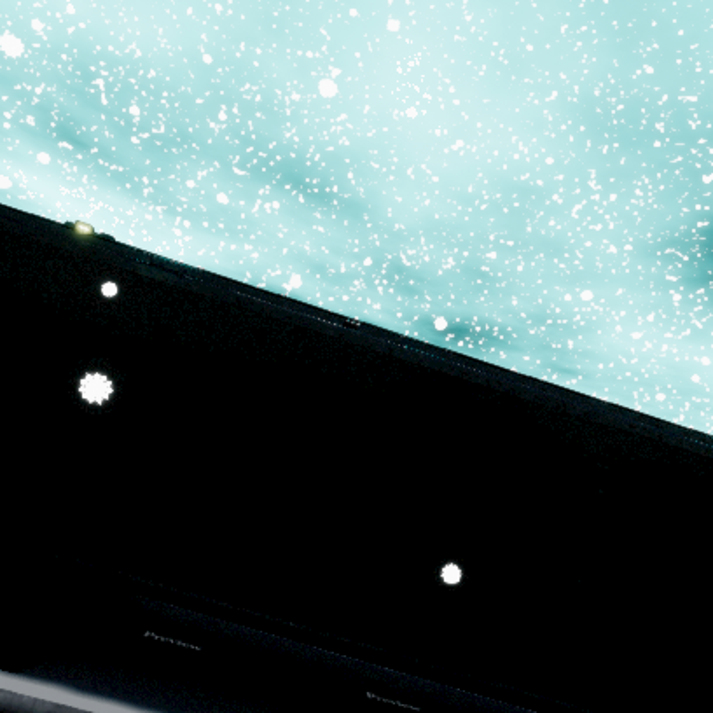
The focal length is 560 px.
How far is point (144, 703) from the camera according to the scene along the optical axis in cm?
467

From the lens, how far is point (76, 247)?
17.2 feet

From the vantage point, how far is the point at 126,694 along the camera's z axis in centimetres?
473

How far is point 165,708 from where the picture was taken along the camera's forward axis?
15.4 feet

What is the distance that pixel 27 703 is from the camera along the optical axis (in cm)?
79
